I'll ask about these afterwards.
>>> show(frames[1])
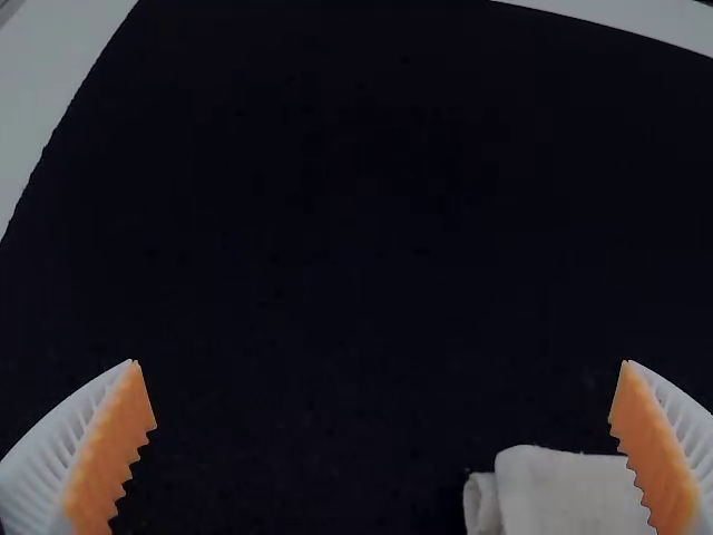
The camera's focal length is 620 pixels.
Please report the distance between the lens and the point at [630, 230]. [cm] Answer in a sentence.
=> From the lens, the point at [630, 230] is about 44.3 centimetres away.
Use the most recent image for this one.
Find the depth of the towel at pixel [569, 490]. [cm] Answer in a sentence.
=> The towel at pixel [569, 490] appears at a camera distance of 28.7 centimetres.
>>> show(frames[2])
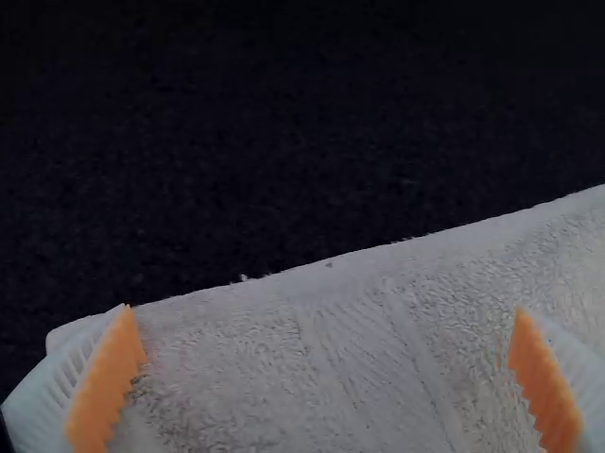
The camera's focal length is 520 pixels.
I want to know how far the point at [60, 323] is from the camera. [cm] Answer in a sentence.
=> The point at [60, 323] appears at a camera distance of 10.5 centimetres.
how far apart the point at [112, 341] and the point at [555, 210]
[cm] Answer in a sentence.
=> The actual distance between the point at [112, 341] and the point at [555, 210] is close to 12.9 centimetres.
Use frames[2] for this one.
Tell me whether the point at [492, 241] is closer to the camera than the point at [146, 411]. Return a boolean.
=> false
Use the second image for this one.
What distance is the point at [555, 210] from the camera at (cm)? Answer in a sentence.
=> The distance between the lens and the point at [555, 210] is 14.9 centimetres.
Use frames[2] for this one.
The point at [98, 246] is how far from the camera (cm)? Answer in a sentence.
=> The z-distance from the camera to the point at [98, 246] is 11.3 centimetres.
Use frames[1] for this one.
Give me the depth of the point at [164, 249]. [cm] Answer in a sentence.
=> Judging by eye, the point at [164, 249] is 37.3 centimetres from the camera.
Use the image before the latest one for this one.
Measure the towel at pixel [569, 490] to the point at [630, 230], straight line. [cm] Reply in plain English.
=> Straight-line distance, the towel at pixel [569, 490] to the point at [630, 230]: 23.4 centimetres.
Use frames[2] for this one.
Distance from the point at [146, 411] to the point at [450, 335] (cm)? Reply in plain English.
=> Straight-line distance, the point at [450, 335] to the point at [146, 411]: 7.7 centimetres.
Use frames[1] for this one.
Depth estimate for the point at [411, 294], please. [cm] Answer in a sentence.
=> The z-distance from the camera to the point at [411, 294] is 37.8 centimetres.
